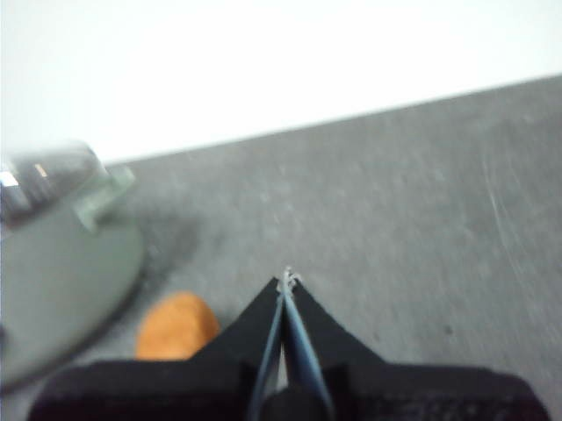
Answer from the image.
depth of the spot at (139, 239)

426 mm

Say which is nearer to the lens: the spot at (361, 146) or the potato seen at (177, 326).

the potato seen at (177, 326)

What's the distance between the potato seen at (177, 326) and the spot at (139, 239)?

167 mm

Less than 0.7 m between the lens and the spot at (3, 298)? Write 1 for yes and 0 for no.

1

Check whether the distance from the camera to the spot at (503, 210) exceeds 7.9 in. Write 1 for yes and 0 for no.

1

